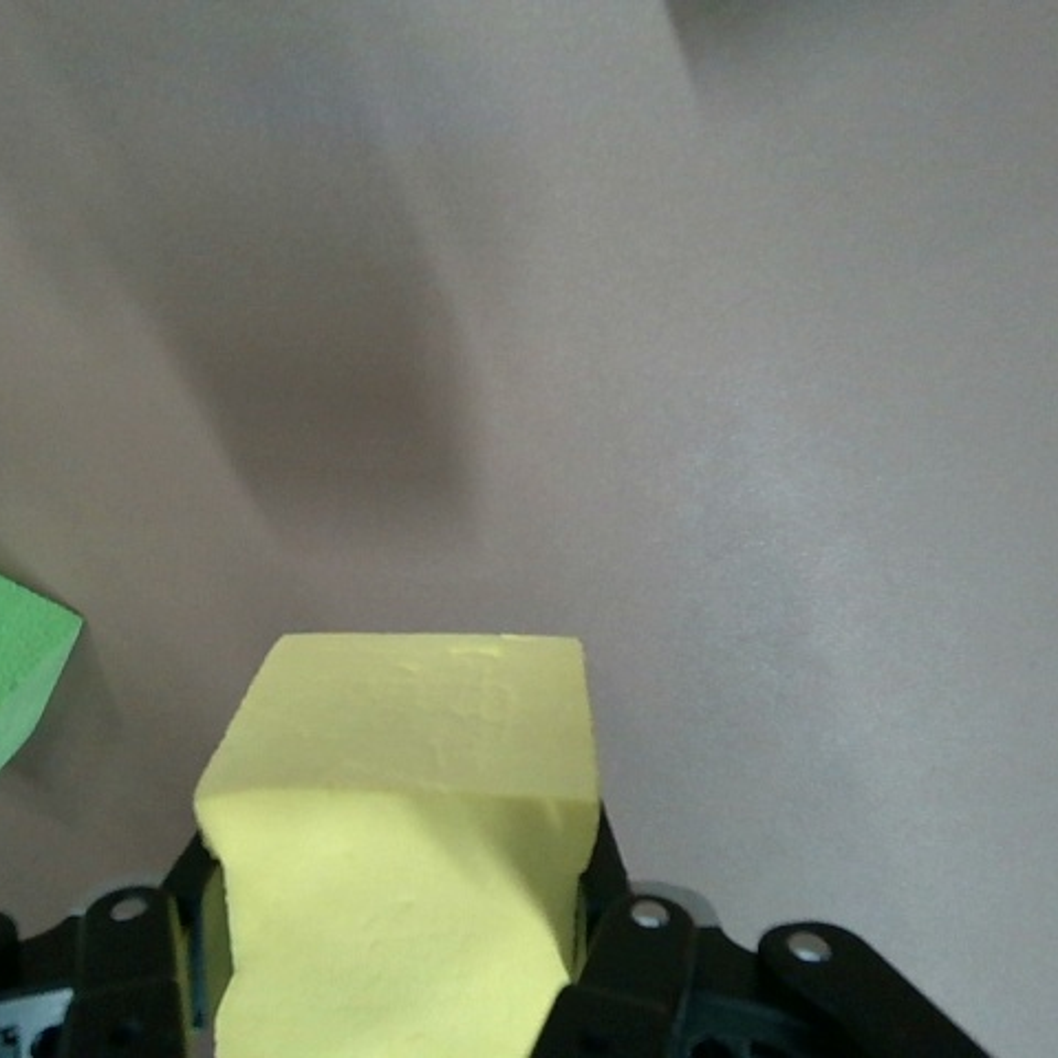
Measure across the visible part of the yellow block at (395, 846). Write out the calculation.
Physical size ≈ 5.7 cm
Edge pixels: (212, 846), (589, 846)
Size in the image = 589 - 212 = 377 px
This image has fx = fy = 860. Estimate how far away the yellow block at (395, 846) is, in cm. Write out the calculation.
Depth = focal length × physical size / size in the image = 860 × 5.7 / 377 = 13.0 cm
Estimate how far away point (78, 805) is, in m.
0.34
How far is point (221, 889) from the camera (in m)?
0.13
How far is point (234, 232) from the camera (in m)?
0.24
